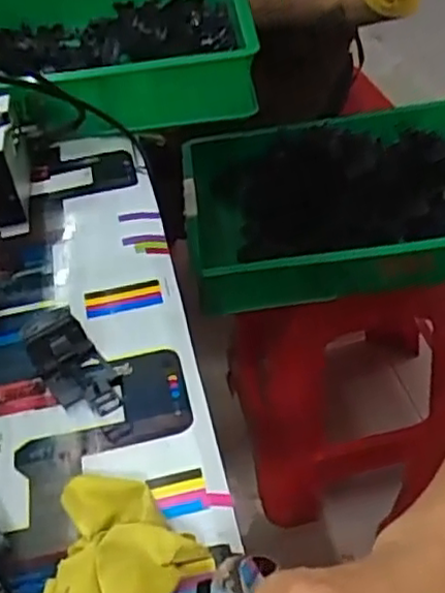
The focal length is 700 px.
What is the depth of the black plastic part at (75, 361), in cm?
52.0
